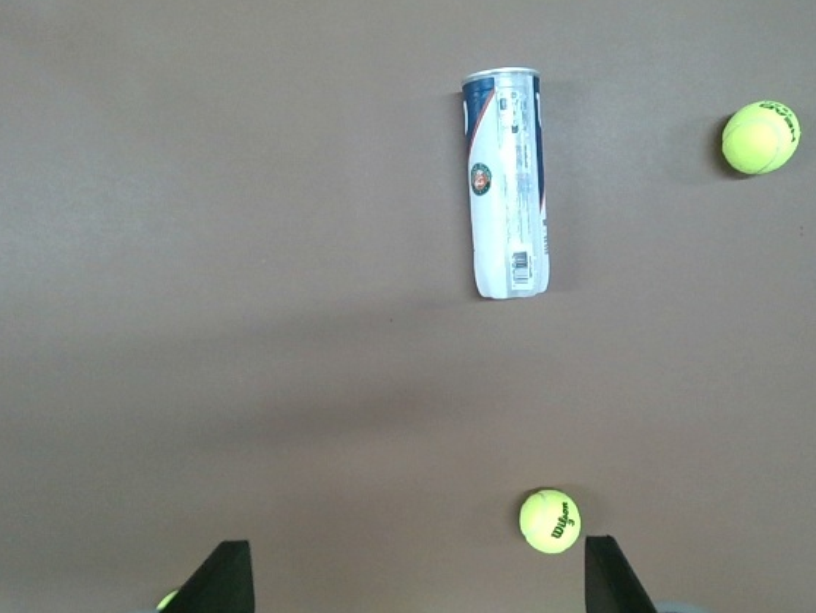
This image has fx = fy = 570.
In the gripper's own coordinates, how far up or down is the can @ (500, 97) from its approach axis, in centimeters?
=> Up 23.7 centimeters
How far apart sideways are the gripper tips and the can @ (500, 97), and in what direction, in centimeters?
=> Right 5.4 centimeters
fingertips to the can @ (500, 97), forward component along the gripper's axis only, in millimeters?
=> 374 millimeters
